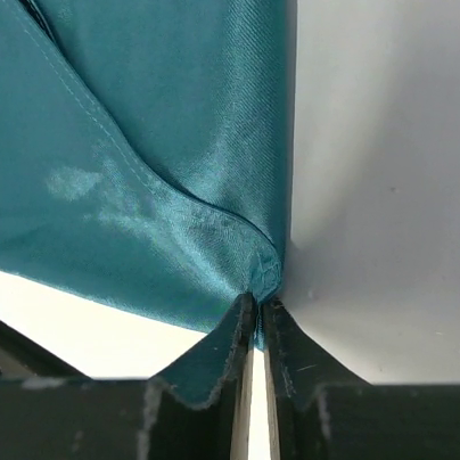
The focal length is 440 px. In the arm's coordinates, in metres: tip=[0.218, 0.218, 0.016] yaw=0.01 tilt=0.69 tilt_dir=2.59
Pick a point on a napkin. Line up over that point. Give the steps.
Napkin: pixel (121, 123)
Where the gripper would land: (261, 296)
Gap right in the picture ≈ -0.058 m
Gap up in the picture ≈ 0.051 m
Picture right, in the arm's axes = (cos(yaw), sin(yaw)) = (cos(0.01), sin(0.01)) = (1.000, 0.010)
Picture up, in the arm's axes = (-sin(yaw), cos(yaw)) = (-0.010, 1.000)
Move = gap right × picture right + gap up × picture up = -0.058 × (1.000, 0.010) + 0.051 × (-0.010, 1.000) = (-0.059, 0.050) m
Target = tip + move = (0.218, 0.218) + (-0.059, 0.050) = (0.159, 0.268) m
Distance to move = √((-0.059)² + 0.050²) = 0.077 m
Already lined up (within 0.02 m)? 0.077 ≥ 0.02, so no
